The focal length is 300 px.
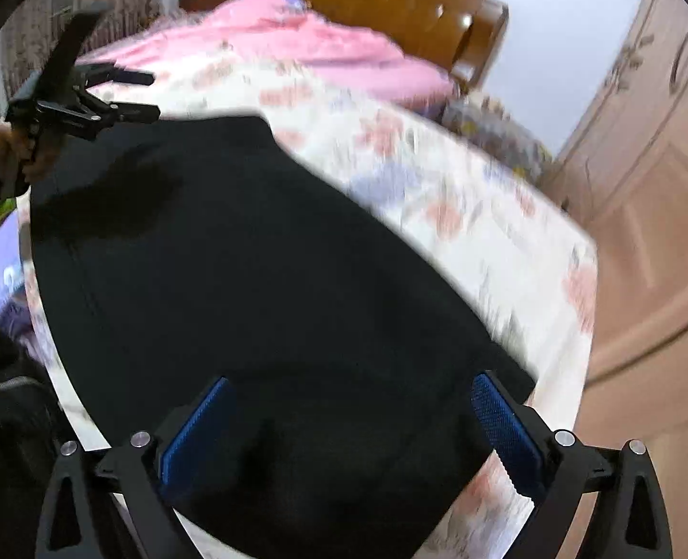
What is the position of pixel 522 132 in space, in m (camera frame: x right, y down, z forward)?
(0.964, -0.828, 1.257)

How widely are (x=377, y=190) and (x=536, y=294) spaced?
217mm

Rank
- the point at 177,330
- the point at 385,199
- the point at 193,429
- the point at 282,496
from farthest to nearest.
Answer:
the point at 385,199
the point at 177,330
the point at 282,496
the point at 193,429

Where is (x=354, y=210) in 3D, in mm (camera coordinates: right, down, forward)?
(9, -62, 260)

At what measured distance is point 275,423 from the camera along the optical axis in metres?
0.155

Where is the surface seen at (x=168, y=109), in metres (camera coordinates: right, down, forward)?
(-0.318, -0.311, 0.399)

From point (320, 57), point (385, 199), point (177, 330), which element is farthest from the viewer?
point (320, 57)

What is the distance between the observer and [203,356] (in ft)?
0.543

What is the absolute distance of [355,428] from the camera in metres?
0.161

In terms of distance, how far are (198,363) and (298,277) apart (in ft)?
0.303

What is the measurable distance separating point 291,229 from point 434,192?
0.199 m

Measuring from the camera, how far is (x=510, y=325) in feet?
0.832

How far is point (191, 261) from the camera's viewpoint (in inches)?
7.95

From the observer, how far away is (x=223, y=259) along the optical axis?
0.208 metres

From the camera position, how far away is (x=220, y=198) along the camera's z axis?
0.243 meters

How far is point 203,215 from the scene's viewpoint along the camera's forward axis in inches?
9.01

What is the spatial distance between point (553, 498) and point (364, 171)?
35.3cm

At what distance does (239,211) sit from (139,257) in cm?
9.4

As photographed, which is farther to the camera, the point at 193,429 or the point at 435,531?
the point at 435,531

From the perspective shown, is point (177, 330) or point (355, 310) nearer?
point (177, 330)

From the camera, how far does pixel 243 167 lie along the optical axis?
27.1cm

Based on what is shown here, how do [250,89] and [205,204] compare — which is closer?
[205,204]

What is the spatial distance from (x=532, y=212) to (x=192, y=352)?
45.2 cm
